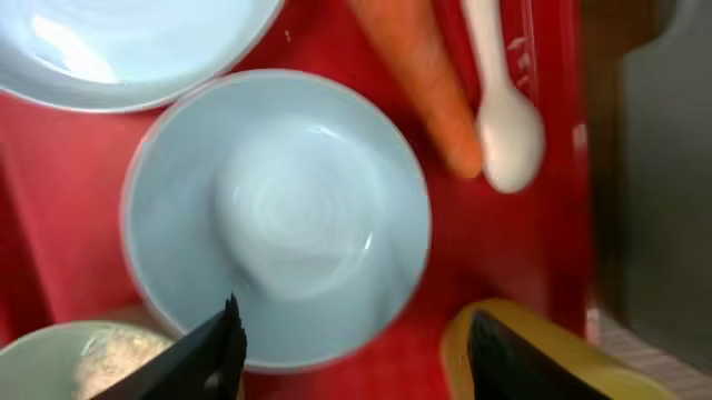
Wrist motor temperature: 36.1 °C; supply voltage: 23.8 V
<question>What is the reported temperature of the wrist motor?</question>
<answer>The reported wrist motor temperature is 36.1 °C.</answer>
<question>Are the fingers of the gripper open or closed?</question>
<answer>The gripper is open.</answer>
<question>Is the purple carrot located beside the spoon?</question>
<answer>The carrot beside the spoon is orange, not purple.</answer>
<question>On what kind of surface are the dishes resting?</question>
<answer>A red surface, possibly a tray.</answer>
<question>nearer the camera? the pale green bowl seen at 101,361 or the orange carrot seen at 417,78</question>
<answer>The orange carrot.</answer>
